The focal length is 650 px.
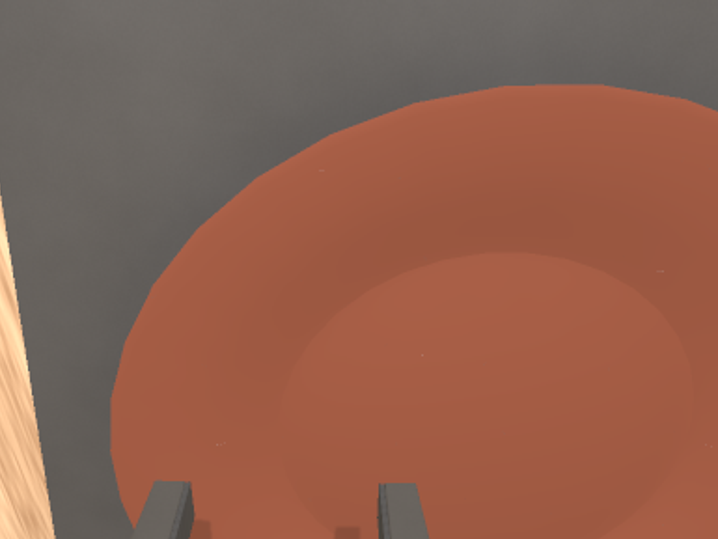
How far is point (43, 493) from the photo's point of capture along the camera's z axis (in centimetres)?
23.6

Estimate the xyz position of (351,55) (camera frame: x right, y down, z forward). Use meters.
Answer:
(-0.002, -0.056, 0.170)

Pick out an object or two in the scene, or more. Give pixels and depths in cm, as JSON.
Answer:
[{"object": "plate", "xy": [521, 364], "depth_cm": 21.1}]

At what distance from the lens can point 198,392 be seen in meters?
0.200

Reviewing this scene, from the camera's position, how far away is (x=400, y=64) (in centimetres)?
17.2

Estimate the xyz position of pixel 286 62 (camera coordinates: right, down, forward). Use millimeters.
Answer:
(-19, -54, 170)

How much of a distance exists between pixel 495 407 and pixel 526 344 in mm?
26

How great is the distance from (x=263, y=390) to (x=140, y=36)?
0.112 metres

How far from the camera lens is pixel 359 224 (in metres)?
0.178

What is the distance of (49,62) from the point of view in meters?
0.167

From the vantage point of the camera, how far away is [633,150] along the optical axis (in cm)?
16.7

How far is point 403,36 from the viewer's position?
0.169 meters

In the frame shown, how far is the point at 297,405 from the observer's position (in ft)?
0.706
